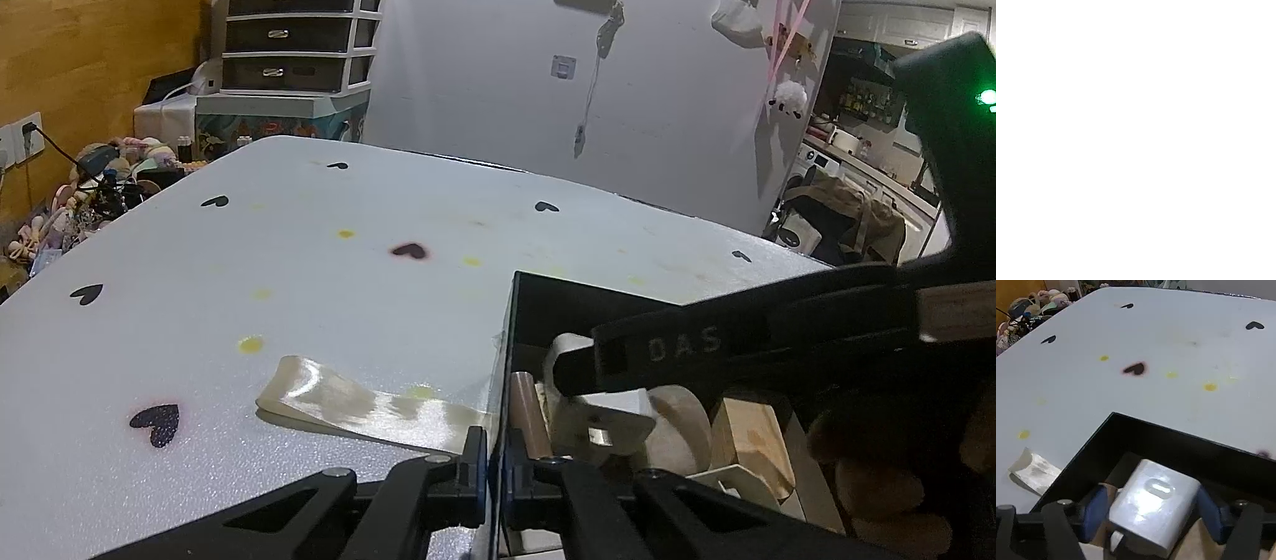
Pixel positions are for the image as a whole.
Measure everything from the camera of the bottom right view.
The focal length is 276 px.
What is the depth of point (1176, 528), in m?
0.153
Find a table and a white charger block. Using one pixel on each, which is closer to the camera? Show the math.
Table: at (1223, 358), depth: about 33.4 cm
White charger block: at (1155, 507), depth: about 16.0 cm
Comparison: 16.0 < 33.4
Closer to the camera: white charger block
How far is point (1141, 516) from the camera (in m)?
0.156
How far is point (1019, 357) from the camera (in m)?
0.435
